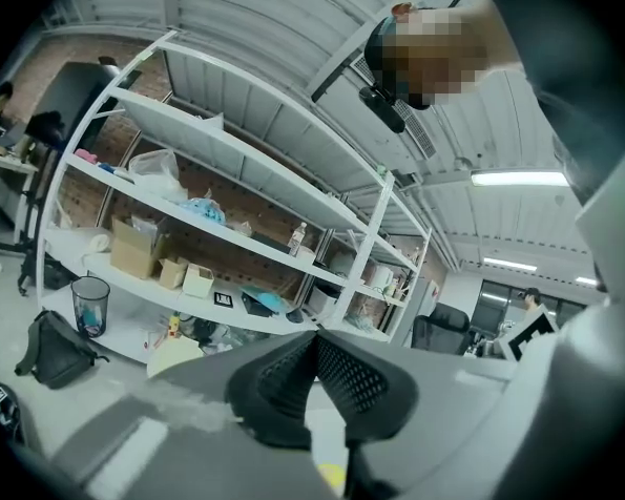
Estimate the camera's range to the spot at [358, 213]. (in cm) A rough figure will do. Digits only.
182
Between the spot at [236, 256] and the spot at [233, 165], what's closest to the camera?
spot at [233, 165]
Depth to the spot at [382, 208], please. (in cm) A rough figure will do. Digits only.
115
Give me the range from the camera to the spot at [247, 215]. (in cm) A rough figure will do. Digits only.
127
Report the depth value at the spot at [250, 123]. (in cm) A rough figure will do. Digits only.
99
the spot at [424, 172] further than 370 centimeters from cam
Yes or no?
No.
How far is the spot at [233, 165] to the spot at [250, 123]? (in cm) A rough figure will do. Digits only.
45
